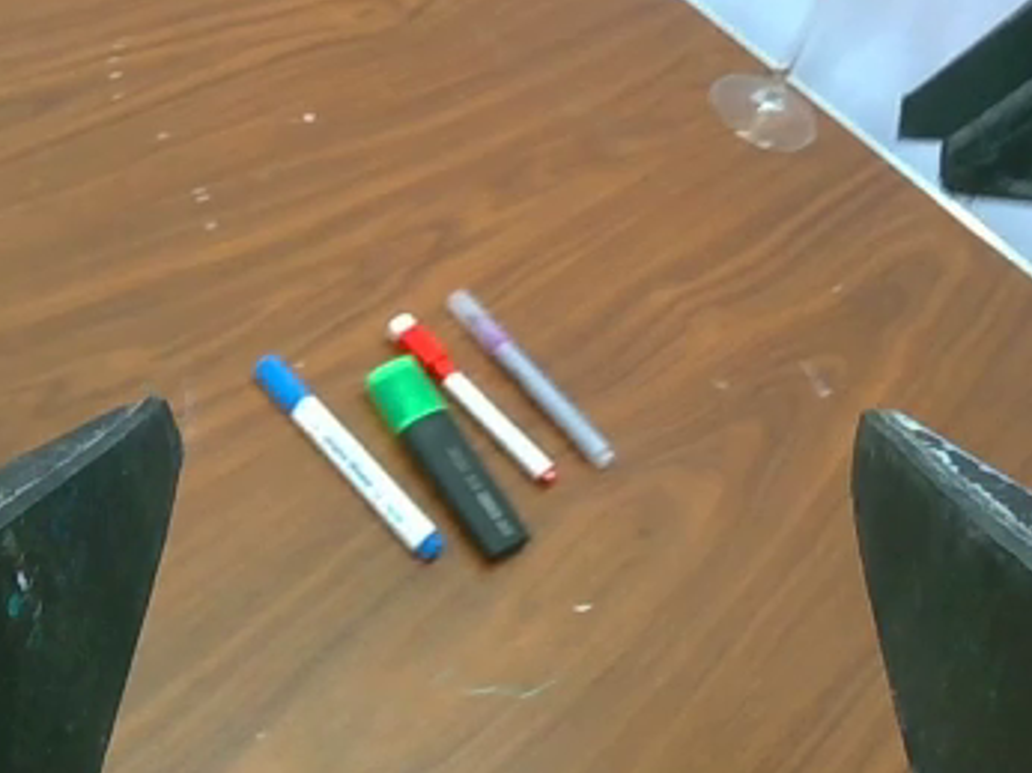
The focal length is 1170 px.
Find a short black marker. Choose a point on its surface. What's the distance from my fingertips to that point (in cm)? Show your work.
Where the fingertips would meet: at (509, 437), depth: about 14.8 cm
Short black marker: at (407, 398), depth: about 54.3 cm
Ahead = object depth - fingertip depth = 54.3 - 14.8 = 39.5 cm
Right of the fingertips: about -7.0 cm
Down from the fingertips: about 4.7 cm
Straight-line distance = sqrt(ahead^2 + right^2 + down^2) = sqrt(39.5^2 + (-7.0)^2 + 4.7^2) = 40.4 cm
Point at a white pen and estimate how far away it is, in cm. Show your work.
Position in the image: (278, 383)
Edge pixels: (264, 363), (438, 555)
Apparent span = sqrt((438 - 264)^2 + (555 - 363)^2) = 259 px
Physical span: about 12.2 cm
Distance = focal length * physical span / apparent span = 1170 * 12.2 / 259 = 55.1 cm
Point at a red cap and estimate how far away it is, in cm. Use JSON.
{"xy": [413, 338], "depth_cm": 57.5}
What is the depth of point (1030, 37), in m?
0.343
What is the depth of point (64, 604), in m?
0.115
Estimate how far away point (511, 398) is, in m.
0.582
